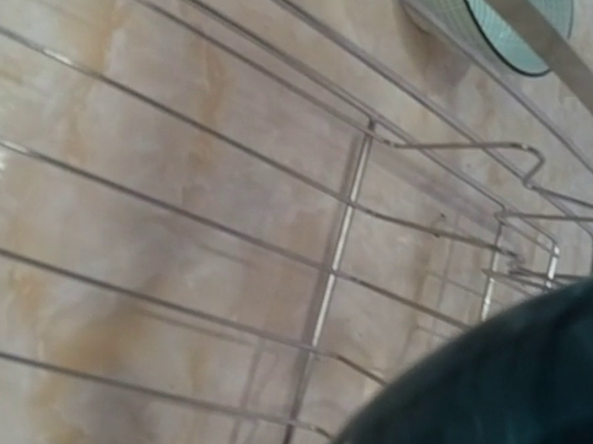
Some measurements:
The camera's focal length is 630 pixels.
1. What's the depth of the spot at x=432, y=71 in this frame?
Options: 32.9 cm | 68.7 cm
32.9 cm
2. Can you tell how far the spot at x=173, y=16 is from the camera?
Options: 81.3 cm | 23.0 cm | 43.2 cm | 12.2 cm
23.0 cm
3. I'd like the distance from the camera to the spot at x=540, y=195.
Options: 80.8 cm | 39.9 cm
39.9 cm
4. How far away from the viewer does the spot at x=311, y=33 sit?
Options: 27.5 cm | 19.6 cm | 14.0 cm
27.5 cm
